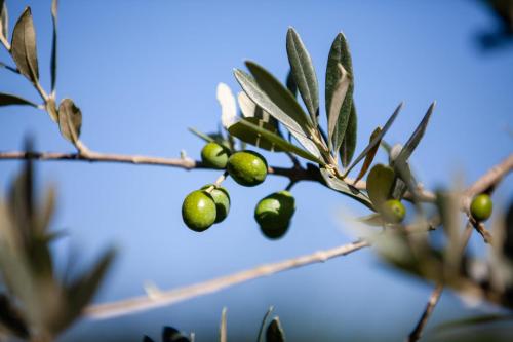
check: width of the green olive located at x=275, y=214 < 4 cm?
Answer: yes
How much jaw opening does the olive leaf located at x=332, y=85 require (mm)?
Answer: approx. 12 mm
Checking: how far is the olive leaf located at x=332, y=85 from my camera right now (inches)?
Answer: approx. 11.8 in
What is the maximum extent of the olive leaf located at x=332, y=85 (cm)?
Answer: approx. 5.6 cm
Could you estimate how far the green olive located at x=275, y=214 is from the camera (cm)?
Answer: approx. 32.8 cm
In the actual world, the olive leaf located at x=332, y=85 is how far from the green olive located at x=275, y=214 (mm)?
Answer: approx. 69 mm
